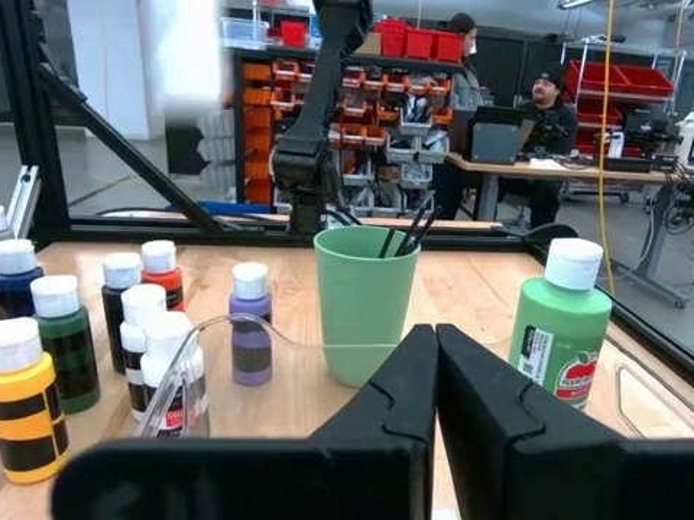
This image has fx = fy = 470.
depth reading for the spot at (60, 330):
13.3 inches.
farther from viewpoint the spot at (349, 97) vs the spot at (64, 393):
The spot at (349, 97).
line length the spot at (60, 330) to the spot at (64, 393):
2.0 inches.
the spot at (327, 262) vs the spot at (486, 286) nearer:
The spot at (327, 262).
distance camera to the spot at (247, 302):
14.9 inches.
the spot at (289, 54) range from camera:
85.8 inches.
